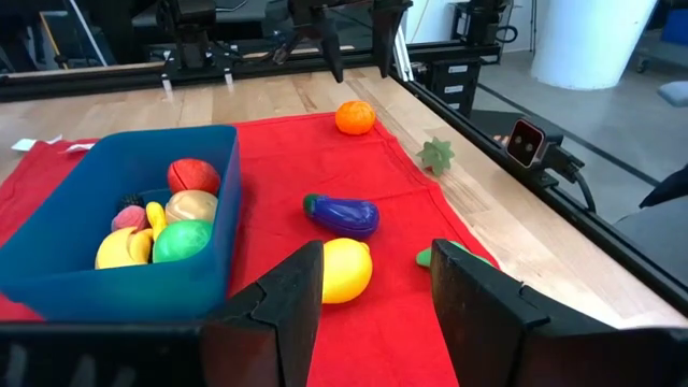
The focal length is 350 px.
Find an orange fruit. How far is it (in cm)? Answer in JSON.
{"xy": [354, 116], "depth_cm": 45.2}
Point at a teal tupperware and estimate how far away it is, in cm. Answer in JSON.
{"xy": [118, 296], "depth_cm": 20.9}
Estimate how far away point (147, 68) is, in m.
0.66
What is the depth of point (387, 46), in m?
0.38
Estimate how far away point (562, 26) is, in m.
2.92
